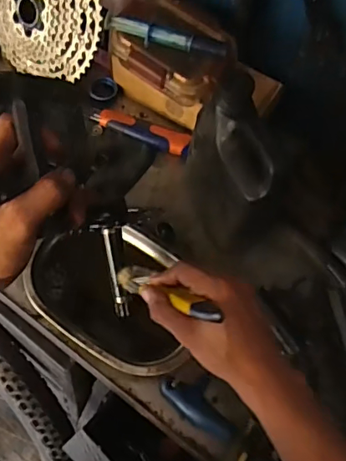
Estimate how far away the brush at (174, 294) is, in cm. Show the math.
Edges: (117, 273), (222, 314)
Real span across the line of sight ≈ 10.9 cm
Span in the image = sqrt((222 - 117)^2 + (314 - 273)^2) = 113 px
Focal length ≈ 500 px
Depth = focal length * real span / span in the image = 500 * 10.9 / 113 = 48.2 cm
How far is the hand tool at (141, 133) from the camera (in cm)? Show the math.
Edges: (89, 114), (188, 147)
Real span across the line of sight ≈ 14.2 cm
Span in the image = sqrt((188 - 89)^2 + (147 - 114)^2) = 104 px
Depth = focal length * real span / span in the image = 500 * 14.2 / 104 = 68.3 cm
